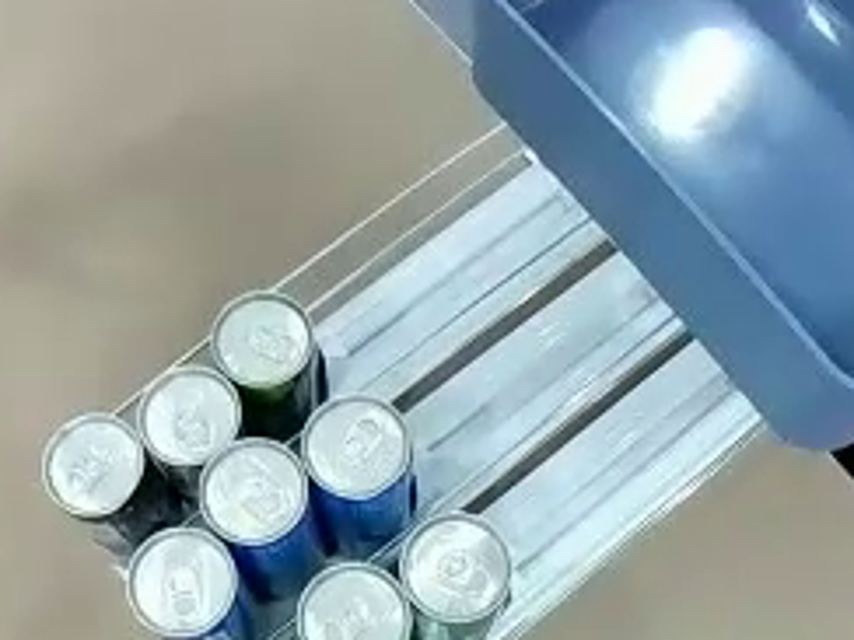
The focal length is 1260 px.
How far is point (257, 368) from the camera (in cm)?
61.8
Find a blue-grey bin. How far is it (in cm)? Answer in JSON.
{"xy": [813, 127], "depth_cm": 58.3}
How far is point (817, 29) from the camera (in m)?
0.591
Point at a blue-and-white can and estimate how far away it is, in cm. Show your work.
Pixel: (355, 442)
Opposite edges: (317, 485), (412, 462)
Apparent span = √((412 − 317)² + (485 − 462)²) = 98 px
Real span ≈ 4.6 cm
Depth = focal length × real span ÷ apparent span = 1260 × 4.6 ÷ 98 = 59.1 cm
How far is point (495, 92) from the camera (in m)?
0.557
